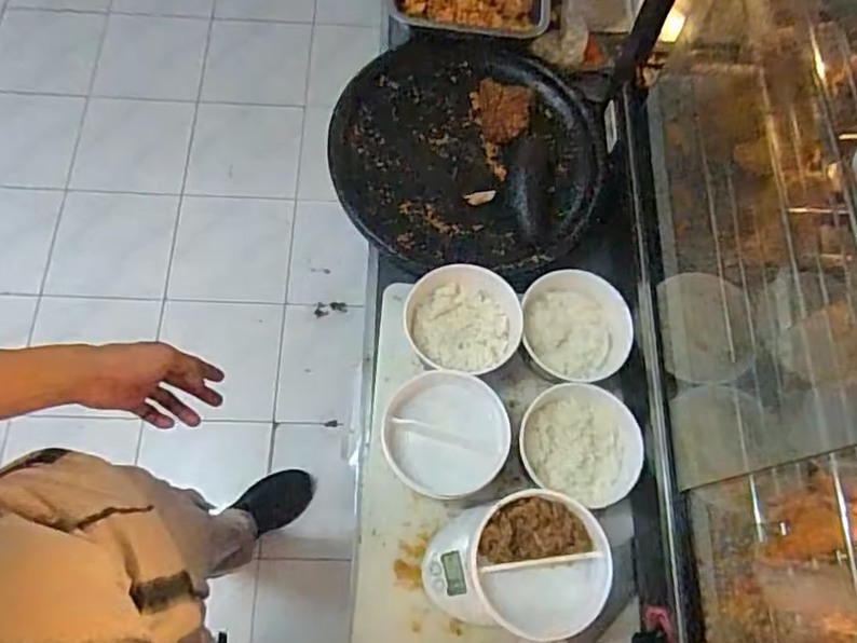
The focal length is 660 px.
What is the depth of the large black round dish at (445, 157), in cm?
82.8
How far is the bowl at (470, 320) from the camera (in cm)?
73.7
